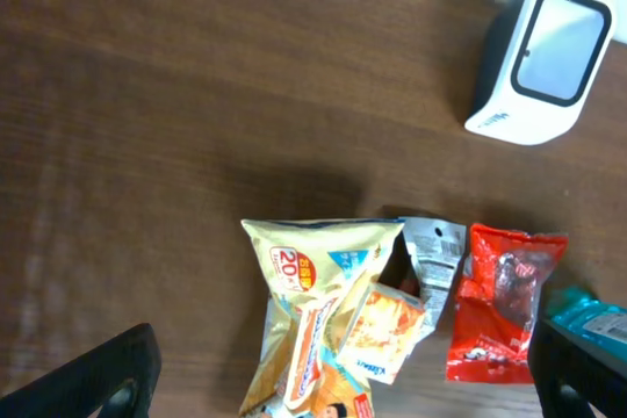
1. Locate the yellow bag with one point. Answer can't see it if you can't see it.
311,314
